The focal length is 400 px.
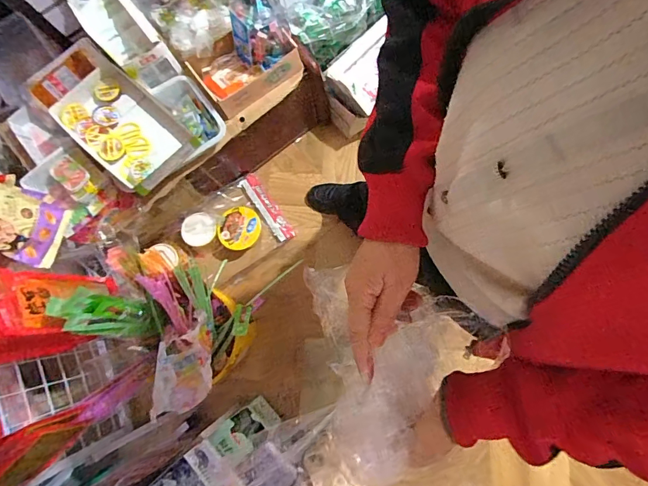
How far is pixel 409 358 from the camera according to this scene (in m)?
0.456

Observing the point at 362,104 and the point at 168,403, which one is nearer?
the point at 168,403

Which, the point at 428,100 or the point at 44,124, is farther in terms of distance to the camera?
the point at 44,124

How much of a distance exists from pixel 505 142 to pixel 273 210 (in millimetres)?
1130

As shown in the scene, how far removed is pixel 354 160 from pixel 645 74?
1204 millimetres

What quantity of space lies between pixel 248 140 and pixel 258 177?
0.131m

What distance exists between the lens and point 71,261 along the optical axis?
120.6 centimetres

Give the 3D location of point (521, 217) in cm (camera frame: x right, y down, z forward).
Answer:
(11.6, -1.5, 22.7)

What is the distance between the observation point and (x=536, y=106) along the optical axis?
0.646ft

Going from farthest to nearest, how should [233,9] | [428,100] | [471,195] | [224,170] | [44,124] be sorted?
1. [224,170]
2. [44,124]
3. [233,9]
4. [428,100]
5. [471,195]

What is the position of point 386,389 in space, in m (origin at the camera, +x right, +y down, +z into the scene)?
(0.068, 0.153, 0.434)

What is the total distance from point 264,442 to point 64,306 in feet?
1.904

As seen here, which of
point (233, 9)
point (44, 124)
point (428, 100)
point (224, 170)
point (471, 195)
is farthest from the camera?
point (224, 170)

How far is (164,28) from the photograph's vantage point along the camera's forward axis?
1.009m

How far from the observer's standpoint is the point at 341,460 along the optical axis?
1131mm

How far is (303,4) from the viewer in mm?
1062

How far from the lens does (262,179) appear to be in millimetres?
1331

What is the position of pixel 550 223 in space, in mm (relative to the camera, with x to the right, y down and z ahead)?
(122, -11, 206)

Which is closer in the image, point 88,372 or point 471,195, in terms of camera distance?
point 471,195

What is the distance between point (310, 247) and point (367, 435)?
3.014 feet

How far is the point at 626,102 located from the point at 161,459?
3.487ft

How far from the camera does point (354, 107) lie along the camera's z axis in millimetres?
1158

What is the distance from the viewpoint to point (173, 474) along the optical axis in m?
0.966
